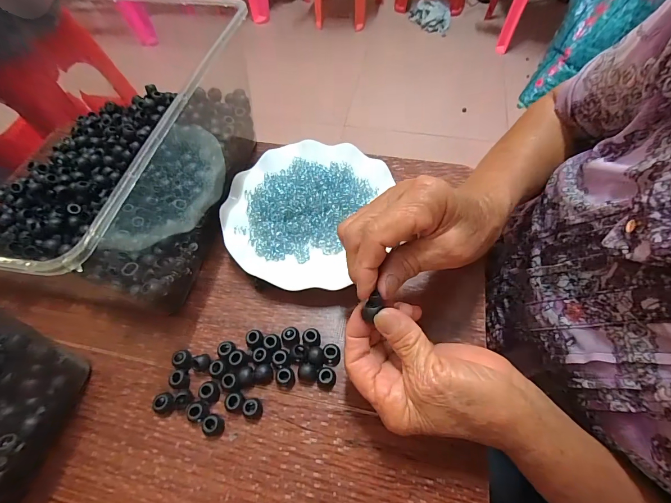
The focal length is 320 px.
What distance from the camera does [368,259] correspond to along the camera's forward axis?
201 mm

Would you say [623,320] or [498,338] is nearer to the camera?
[623,320]

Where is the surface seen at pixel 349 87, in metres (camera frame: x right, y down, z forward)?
(0.093, -1.061, 2.083)

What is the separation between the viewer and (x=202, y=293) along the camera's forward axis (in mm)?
319

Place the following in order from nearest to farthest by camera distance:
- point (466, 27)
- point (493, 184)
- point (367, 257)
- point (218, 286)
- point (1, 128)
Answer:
point (367, 257) < point (493, 184) < point (218, 286) < point (1, 128) < point (466, 27)

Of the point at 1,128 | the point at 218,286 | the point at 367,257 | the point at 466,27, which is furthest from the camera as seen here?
the point at 466,27

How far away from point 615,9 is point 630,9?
3.8 centimetres

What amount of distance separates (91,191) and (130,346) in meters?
0.18

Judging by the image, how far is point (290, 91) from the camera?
2260 millimetres

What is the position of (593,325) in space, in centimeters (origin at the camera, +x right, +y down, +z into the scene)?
(17.9, 5.1, 22.3)

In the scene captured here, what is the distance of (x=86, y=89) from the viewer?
2.929 ft

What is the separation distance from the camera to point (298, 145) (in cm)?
37.7

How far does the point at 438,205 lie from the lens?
19.1cm

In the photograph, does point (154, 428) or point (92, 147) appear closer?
point (154, 428)

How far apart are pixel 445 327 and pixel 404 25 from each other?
71.93 inches

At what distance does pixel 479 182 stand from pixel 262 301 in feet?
0.71

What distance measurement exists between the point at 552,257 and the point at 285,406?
0.788ft

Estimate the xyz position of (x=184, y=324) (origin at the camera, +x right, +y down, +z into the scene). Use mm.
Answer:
(-143, 69, 303)

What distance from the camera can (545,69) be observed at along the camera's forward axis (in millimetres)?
1146

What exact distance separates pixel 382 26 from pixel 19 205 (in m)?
1.81

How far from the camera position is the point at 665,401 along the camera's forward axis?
17.8 centimetres

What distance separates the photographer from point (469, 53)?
155.2cm

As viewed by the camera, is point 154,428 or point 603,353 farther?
point 154,428
